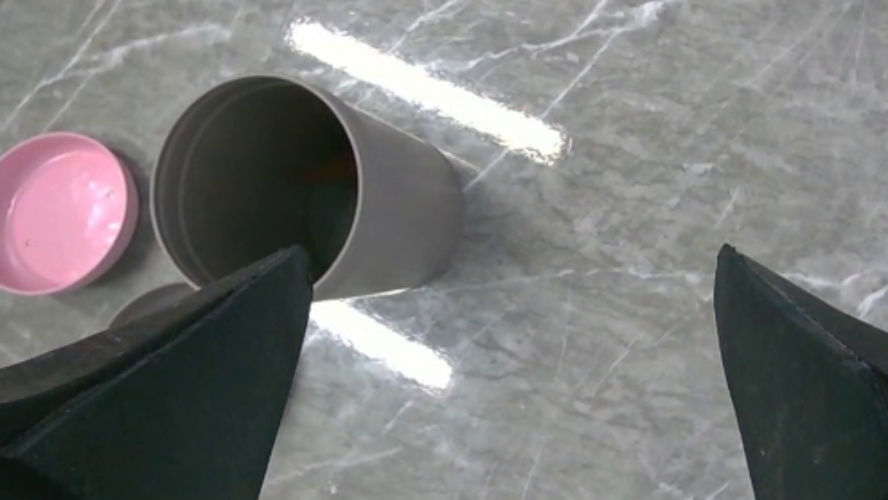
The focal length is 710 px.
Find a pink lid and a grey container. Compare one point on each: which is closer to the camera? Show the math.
Pink lid: pixel (49, 225), depth: about 49.1 cm
Grey container: pixel (270, 164), depth: about 40.3 cm
Comparison: 40.3 < 49.1
Answer: grey container
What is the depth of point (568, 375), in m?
0.429
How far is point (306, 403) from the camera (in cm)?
45.6
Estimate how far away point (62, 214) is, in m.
0.492
